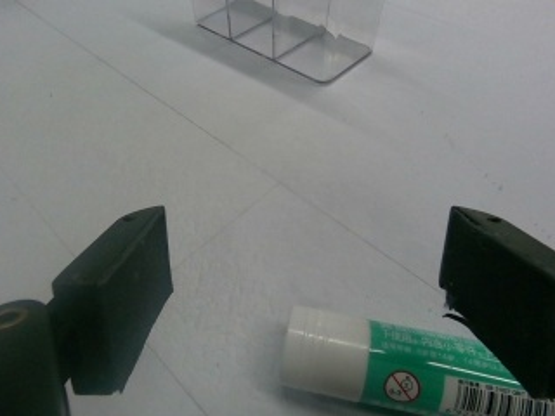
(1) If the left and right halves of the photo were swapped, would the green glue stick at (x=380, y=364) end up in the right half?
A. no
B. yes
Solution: A
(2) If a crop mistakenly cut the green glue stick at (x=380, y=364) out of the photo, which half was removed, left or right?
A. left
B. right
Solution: B
